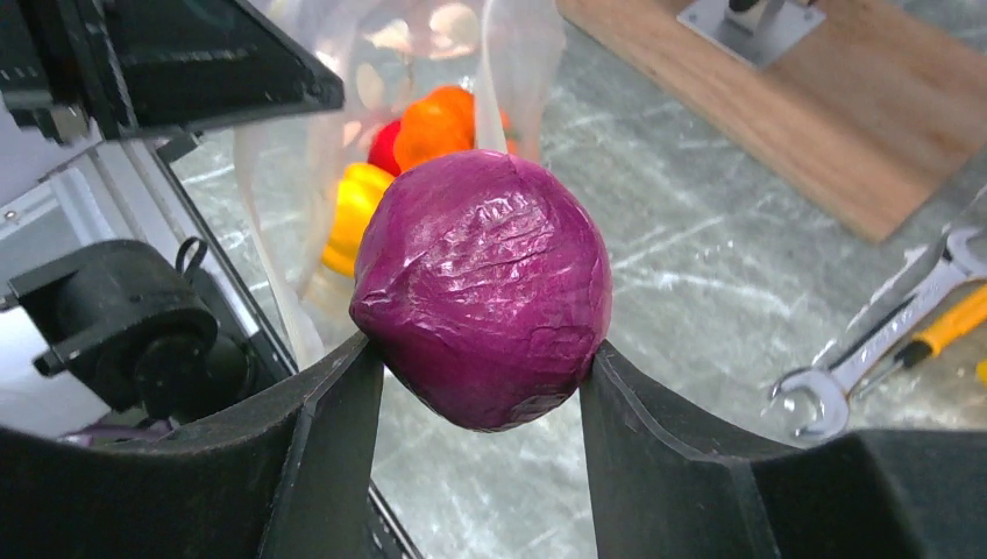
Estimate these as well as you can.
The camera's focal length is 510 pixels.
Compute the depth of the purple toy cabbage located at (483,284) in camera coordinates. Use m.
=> roughly 0.11 m
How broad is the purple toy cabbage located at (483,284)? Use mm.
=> roughly 69 mm
